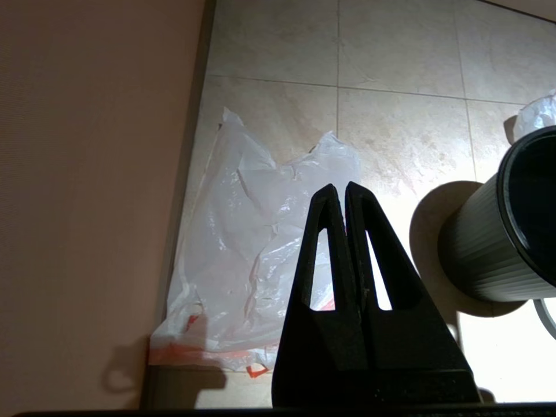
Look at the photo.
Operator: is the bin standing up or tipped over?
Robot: It's standing upright.
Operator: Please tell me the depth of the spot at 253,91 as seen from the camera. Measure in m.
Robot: approximately 0.835 meters
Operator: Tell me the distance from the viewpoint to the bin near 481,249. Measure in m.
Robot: approximately 0.553 meters
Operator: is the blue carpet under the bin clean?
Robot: It isn't blue carpet, the floor there is light beige tile.
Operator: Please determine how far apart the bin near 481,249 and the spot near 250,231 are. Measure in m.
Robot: approximately 0.350 meters
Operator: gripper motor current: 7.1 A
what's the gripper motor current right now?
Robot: The gripper motor current is 7.1 A.
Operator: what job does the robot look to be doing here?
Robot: Probably putting a bag in the bin
